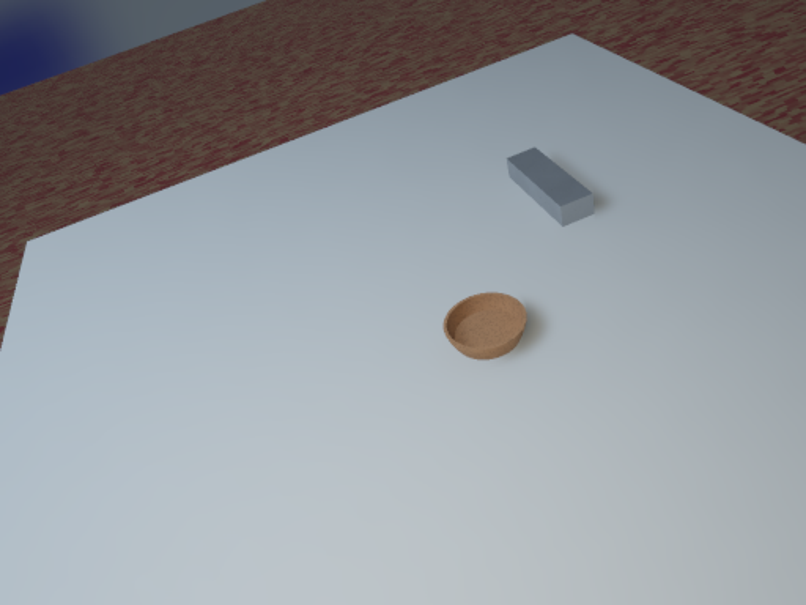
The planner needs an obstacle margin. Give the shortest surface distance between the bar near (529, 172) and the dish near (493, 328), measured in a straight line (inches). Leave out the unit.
4.9
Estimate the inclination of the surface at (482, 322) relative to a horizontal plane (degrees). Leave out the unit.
0
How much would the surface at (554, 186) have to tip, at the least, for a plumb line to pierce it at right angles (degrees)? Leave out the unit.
1
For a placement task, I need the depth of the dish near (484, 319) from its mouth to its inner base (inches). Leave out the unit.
0.5
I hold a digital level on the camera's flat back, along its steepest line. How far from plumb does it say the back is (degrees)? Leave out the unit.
39
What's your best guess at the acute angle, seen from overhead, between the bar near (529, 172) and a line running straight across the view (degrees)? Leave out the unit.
71
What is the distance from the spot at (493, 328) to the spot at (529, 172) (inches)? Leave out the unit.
8.4
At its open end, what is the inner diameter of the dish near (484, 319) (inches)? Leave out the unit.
2.5
